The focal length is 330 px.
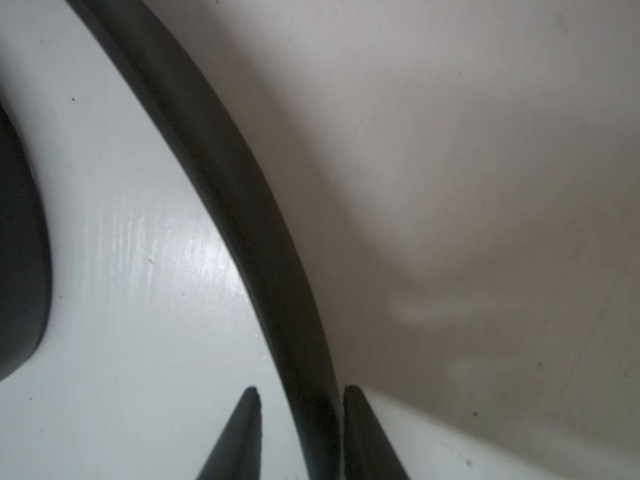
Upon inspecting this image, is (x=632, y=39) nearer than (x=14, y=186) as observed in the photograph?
Yes

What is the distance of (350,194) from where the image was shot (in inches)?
3.90

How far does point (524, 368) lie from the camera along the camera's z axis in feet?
0.340

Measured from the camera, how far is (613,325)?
95mm

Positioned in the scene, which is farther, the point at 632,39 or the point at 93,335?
the point at 93,335

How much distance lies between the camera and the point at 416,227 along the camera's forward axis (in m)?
0.098

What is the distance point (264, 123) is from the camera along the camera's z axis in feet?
0.318

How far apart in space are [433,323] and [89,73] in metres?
0.134

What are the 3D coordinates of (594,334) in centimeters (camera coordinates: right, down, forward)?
(7.4, 2.3, 9.7)

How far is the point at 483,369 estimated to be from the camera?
106 millimetres

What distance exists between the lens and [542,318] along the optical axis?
0.323ft

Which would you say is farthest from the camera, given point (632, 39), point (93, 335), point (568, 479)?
point (93, 335)

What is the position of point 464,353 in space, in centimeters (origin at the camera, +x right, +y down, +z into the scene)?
(4.3, 3.2, 10.6)

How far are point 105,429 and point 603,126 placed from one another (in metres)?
0.206

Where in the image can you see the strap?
(254, 214)

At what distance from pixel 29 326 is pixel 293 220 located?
0.119m

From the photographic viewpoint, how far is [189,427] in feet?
0.450

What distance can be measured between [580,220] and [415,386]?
0.064 m
